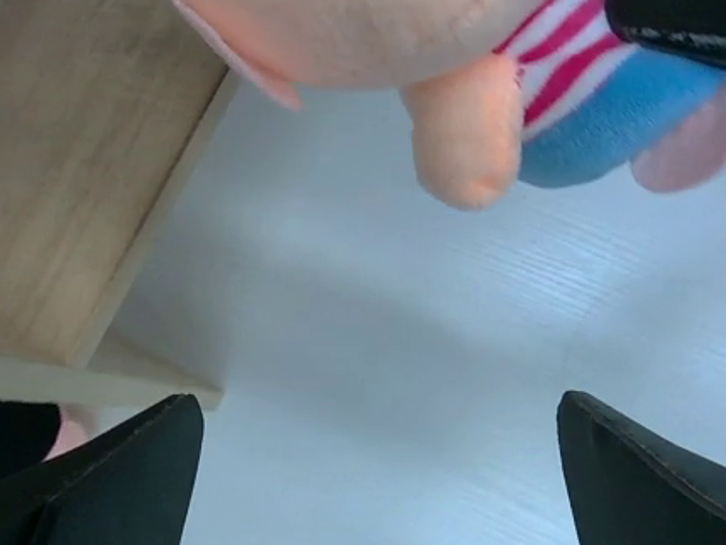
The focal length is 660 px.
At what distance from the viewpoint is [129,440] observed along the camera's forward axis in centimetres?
11.1

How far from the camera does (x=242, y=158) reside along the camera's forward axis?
476 millimetres

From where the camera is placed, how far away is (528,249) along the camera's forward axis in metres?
0.450

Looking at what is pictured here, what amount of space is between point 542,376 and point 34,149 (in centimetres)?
32.1

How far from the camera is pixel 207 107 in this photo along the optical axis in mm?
252

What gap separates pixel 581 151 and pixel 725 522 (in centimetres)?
10.7

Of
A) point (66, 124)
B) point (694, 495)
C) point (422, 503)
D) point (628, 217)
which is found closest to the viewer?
point (694, 495)

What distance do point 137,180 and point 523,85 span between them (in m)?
0.152

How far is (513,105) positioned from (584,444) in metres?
0.075

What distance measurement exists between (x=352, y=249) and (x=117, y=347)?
166 mm

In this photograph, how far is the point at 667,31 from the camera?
0.154 metres

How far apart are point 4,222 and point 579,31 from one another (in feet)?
0.678

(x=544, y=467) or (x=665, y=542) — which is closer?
(x=665, y=542)

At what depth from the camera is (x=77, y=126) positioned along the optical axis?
0.253m

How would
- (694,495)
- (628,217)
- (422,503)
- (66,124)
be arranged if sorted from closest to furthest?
(694,495) < (66,124) < (422,503) < (628,217)

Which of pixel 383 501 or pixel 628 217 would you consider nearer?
pixel 383 501

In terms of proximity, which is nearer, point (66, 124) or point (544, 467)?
point (66, 124)

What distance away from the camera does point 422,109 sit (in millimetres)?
151

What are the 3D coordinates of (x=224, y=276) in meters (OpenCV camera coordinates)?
(-0.095, 0.003, 0.458)

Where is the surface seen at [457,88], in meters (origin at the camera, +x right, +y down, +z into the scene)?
(0.021, -0.040, 0.146)

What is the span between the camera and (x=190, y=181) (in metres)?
0.476

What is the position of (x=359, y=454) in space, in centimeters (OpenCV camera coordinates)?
(-0.2, 11.9, 42.6)

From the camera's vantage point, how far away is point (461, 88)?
14.6 cm
